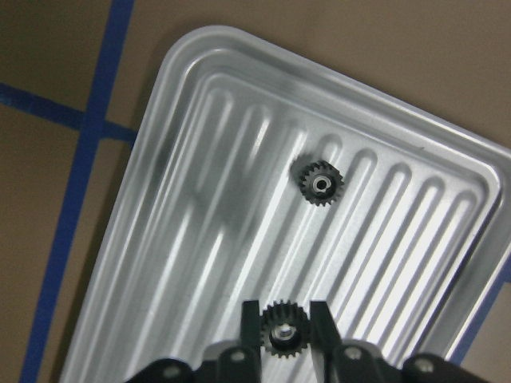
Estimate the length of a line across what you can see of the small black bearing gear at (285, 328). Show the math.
Actual size ≈ 2.1 cm
Opposite edges: (285, 303), (285, 356)
Size in the image = 356 − 303 = 53 px
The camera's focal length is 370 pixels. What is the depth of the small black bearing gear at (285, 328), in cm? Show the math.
Depth = focal length × actual size / size in the image = 370 × 2.1 / 53 = 14.7 cm
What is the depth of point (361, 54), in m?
0.182
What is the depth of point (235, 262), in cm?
20.2
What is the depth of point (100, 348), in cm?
21.1
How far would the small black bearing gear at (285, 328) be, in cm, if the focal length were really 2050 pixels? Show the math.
Depth = focal length × actual size / size in the image = 2050 × 2.1 / 53 = 81.2 cm
